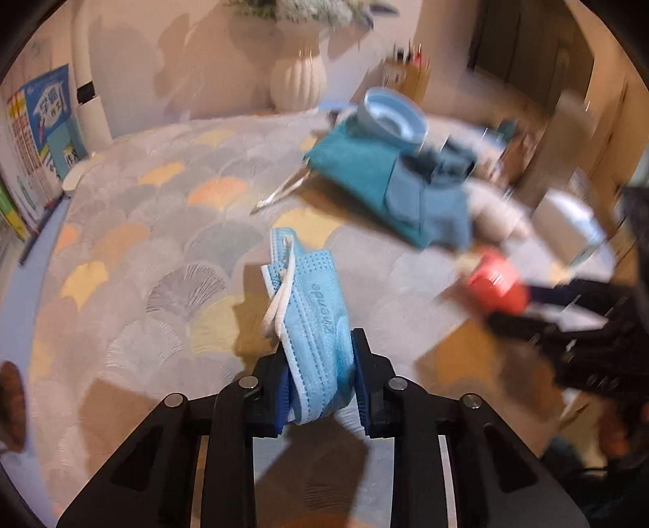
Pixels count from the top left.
> Could you tell me how far apart the spot at column 443, row 72 and the spot at column 413, row 295 really are? No need to be exact.
23 inches.
> Depth to the spot at column 224, row 88, please. No need to be exact.
13 inches.
> Which is the closer of the two, the spot at column 229, row 138 or the spot at column 477, row 352?
The spot at column 477, row 352.
> depth from camera for the spot at column 458, row 285
No need to be exact.
6 inches.
> the spot at column 413, row 295 vs the spot at column 443, row 72, which is further away
The spot at column 443, row 72.
> dist the spot at column 224, row 88 to the spot at column 229, row 138? No need to be exact.
7 inches.
